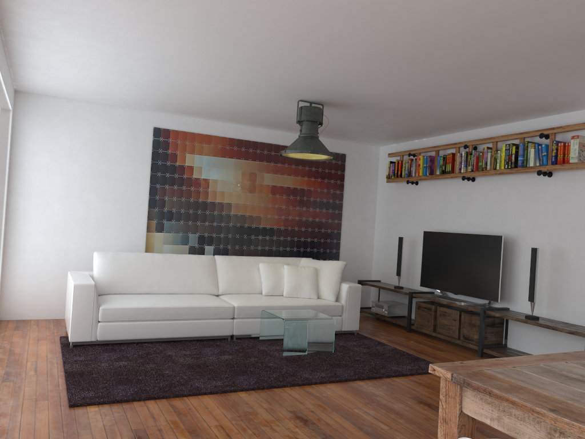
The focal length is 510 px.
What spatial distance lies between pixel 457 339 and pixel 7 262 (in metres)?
5.02

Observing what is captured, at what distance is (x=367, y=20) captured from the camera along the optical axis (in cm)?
307

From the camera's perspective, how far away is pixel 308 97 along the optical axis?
16.4 ft

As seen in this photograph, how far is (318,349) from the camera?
487 cm

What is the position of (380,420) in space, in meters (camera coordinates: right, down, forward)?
(0.57, 1.32, 3.32)

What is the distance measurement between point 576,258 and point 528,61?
2144 mm

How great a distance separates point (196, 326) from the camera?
500cm

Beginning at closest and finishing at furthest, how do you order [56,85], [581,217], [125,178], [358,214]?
[581,217] → [56,85] → [125,178] → [358,214]

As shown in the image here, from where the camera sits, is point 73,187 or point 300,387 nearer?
point 300,387

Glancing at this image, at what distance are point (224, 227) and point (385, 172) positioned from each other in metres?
2.58

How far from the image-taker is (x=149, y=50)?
153 inches

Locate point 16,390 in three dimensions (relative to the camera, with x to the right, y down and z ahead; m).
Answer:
(-1.87, 1.16, 3.44)

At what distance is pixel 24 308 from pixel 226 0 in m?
4.36

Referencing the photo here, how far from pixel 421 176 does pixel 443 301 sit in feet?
5.50

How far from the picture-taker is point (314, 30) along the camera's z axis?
328 centimetres

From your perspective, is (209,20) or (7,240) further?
(7,240)

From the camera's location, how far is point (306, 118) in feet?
16.6

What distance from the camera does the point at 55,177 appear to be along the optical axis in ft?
18.8

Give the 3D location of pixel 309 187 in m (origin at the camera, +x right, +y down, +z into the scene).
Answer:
(0.24, -0.46, 7.15)

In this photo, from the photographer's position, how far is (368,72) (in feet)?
13.4

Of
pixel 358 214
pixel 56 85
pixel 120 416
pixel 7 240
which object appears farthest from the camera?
pixel 358 214

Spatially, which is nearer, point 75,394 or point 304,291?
point 75,394

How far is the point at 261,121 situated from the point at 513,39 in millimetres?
3600
